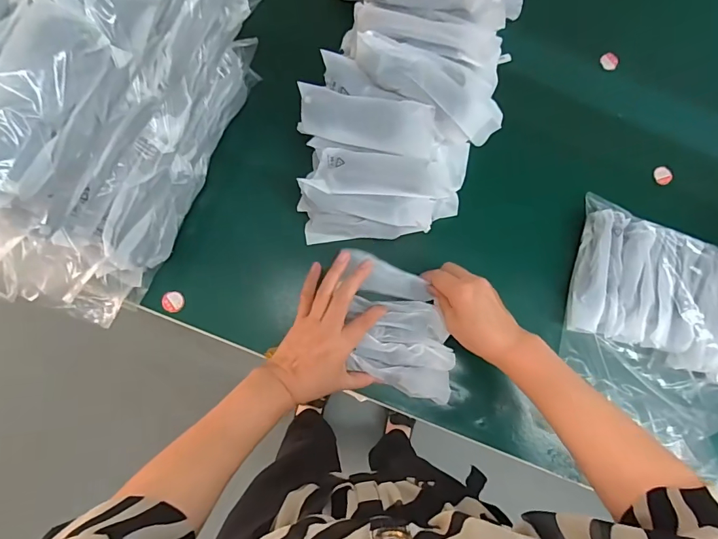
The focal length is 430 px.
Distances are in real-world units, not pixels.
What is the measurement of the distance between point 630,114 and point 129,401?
1.94 metres

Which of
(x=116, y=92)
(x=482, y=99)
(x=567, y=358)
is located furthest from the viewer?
(x=567, y=358)

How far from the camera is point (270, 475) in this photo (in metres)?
0.59

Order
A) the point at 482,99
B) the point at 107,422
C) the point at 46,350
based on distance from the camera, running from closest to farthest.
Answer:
the point at 482,99 → the point at 46,350 → the point at 107,422

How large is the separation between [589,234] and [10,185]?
55.5 cm

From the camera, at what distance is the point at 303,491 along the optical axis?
389 mm

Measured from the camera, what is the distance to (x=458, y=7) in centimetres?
50.4

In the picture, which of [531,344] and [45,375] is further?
[45,375]

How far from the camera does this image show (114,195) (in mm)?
375

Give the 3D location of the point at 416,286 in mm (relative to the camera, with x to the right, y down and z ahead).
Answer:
(65, 19, 486)

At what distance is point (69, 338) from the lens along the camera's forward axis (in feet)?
5.32

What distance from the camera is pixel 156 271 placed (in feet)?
1.68

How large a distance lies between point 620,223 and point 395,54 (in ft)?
1.11

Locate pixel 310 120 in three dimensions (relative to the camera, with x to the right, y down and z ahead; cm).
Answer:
(-5.3, -16.6, 48.5)

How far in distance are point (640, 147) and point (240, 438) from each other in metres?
0.60

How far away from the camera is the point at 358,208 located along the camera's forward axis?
493 mm

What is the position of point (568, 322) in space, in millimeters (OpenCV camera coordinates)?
(260, 66, 524)

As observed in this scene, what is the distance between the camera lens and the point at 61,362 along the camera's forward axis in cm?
160.5

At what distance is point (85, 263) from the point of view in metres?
0.41

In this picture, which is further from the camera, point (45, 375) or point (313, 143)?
point (45, 375)

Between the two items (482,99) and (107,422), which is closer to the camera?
(482,99)

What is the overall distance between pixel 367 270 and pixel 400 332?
84mm

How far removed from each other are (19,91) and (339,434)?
3.528 ft
